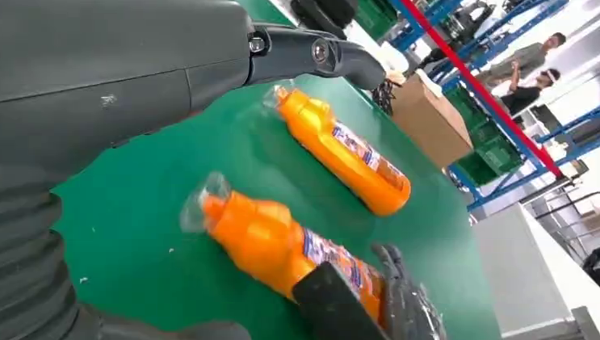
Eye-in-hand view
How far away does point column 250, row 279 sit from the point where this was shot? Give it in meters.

Point column 250, row 279 sits about 0.355 meters away.

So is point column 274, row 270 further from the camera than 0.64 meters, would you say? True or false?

false

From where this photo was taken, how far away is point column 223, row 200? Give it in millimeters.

The depth is 330 millimeters.

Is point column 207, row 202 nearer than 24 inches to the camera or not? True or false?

true

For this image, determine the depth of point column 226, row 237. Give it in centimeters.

Around 31.8 centimeters.

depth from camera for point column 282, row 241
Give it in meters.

About 0.320 meters from the camera.

